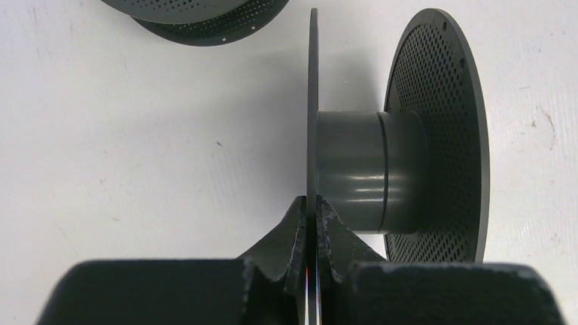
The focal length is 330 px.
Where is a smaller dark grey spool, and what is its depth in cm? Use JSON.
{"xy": [371, 143], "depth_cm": 18.0}
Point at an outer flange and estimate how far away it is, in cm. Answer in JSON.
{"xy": [433, 83], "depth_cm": 17.2}
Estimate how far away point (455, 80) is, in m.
0.149
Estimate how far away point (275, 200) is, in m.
0.320
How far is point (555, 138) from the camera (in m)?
0.314
